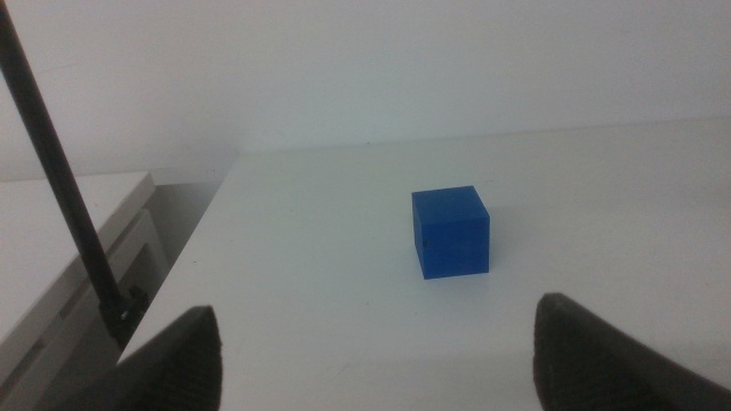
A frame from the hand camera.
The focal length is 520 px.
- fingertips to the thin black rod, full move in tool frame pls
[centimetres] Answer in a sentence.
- You'd move 26.3cm to the left, 2.4cm up and 30.1cm forward.
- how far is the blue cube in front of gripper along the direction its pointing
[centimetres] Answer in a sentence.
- I'd say 25.3cm.
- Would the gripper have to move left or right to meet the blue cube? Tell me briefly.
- Right, judging by the image.
